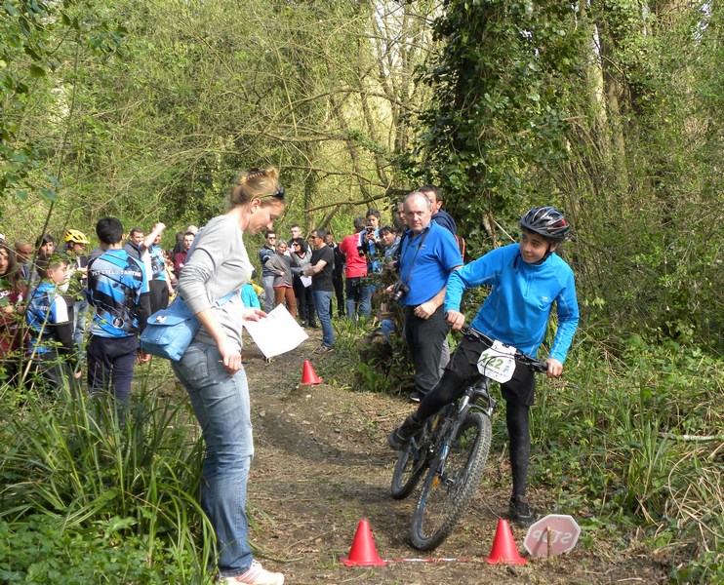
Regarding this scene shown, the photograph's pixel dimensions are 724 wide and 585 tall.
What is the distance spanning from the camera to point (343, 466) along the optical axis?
684 cm

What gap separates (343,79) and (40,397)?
41.3 ft

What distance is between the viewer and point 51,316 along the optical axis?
7.17 metres

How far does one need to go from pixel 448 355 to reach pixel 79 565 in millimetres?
3668

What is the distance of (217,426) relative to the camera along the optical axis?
391cm

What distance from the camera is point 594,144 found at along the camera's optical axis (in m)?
10.8

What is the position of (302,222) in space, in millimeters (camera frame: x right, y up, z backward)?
(-1448, 1711, -20219)

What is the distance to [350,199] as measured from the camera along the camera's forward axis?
61.9 ft

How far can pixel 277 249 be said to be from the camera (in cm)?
1612

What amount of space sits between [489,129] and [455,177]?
28.7 inches

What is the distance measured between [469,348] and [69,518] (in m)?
2.55

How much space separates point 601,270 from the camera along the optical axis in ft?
31.7

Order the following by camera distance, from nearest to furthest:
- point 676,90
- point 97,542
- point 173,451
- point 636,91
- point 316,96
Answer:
point 97,542, point 173,451, point 676,90, point 636,91, point 316,96

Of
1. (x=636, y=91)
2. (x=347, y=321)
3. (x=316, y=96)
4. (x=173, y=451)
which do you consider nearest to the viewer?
(x=173, y=451)

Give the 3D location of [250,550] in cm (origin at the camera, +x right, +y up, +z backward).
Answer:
(-56, -130, -414)

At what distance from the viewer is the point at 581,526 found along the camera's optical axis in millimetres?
5223

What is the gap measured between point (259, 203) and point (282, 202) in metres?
0.18

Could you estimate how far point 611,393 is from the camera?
21.5 ft

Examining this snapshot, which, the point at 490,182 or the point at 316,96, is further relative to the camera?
the point at 316,96

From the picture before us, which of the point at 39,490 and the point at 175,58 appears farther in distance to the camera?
the point at 175,58

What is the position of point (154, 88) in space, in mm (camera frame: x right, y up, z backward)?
(-4555, 4491, -18109)

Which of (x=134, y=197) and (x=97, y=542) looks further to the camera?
(x=134, y=197)

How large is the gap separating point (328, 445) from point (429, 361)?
70.5 inches
